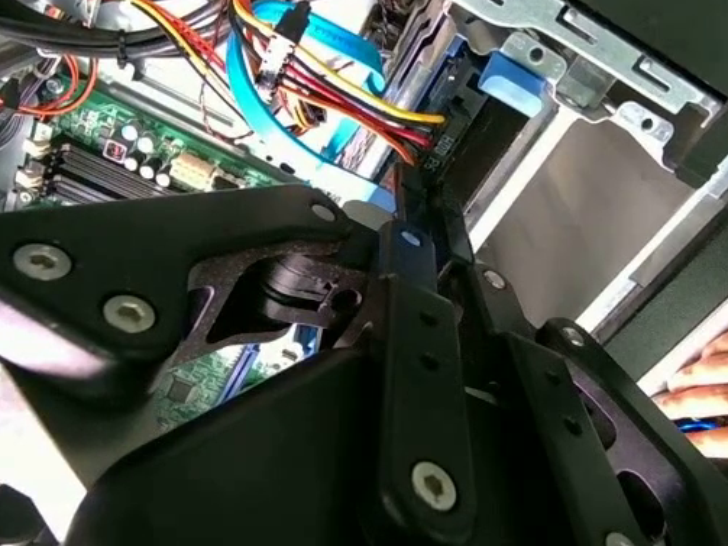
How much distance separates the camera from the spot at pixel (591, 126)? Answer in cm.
~26.2 cm.
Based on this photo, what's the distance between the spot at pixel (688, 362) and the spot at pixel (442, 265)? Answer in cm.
~35.1 cm.
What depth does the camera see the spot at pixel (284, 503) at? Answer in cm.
~6.5 cm.
